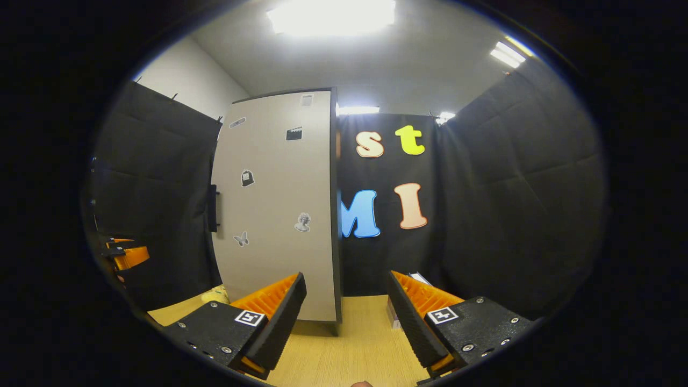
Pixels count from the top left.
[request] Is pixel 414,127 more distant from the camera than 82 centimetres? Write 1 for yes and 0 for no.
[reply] 1
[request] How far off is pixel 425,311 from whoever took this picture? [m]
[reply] 0.078
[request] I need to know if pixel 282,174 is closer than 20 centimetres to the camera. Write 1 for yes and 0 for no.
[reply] 0
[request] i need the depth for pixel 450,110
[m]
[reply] 2.228
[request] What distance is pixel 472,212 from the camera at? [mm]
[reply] 731
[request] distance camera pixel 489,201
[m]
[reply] 0.629
